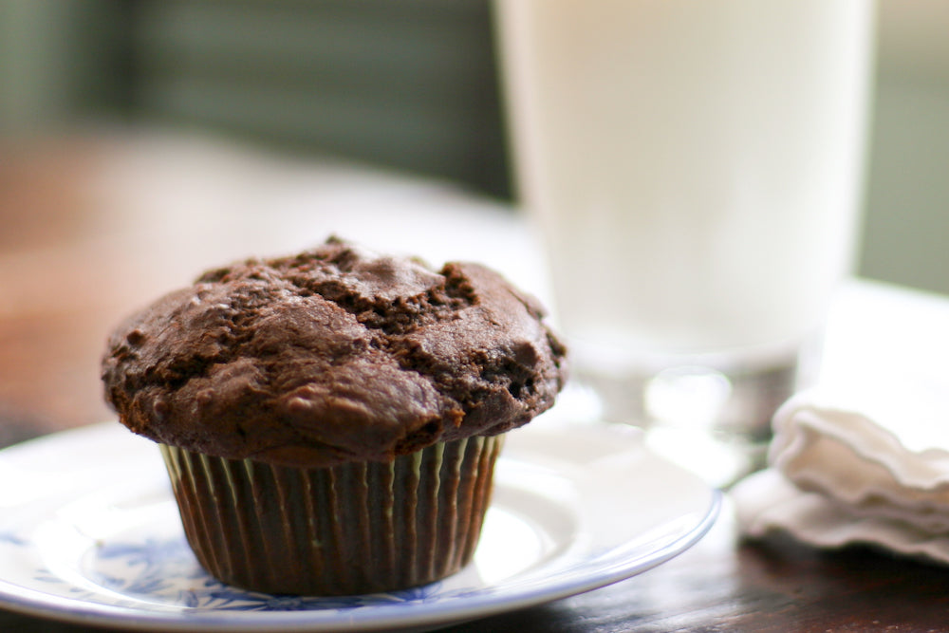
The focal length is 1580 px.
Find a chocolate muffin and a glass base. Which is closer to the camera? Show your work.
Chocolate muffin: at (334, 413), depth: about 26.2 cm
Glass base: at (701, 411), depth: about 39.1 cm
Depths: 26.2 < 39.1
Closer to the camera: chocolate muffin
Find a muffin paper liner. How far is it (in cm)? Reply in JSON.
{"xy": [335, 518], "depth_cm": 28.3}
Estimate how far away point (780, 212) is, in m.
0.401
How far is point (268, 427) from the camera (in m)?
0.265
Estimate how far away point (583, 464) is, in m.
0.329
